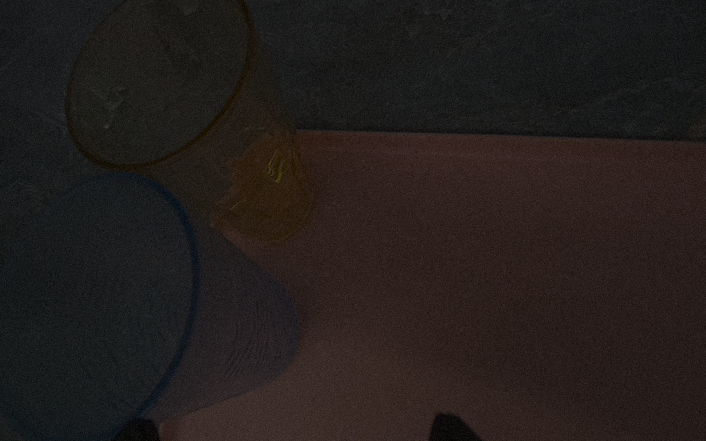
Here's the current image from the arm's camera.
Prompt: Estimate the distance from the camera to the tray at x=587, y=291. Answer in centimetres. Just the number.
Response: 22.7

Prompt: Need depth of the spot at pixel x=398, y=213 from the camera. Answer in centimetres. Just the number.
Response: 25.4

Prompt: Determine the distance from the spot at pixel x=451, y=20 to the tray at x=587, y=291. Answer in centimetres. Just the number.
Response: 19.1

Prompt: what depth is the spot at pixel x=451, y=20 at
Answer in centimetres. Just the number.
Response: 29.3

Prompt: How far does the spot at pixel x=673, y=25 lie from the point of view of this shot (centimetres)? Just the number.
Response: 26.7

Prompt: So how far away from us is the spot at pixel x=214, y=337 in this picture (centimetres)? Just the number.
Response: 11.8

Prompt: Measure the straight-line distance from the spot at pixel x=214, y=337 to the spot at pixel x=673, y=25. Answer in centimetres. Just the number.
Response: 31.5

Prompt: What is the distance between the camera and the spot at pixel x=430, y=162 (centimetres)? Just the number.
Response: 26.0

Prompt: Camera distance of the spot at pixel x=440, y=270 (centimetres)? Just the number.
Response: 24.0

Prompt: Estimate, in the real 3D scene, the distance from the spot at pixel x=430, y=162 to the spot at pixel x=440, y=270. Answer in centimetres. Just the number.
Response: 6.6

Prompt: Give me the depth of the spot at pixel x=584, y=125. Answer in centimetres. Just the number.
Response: 25.7

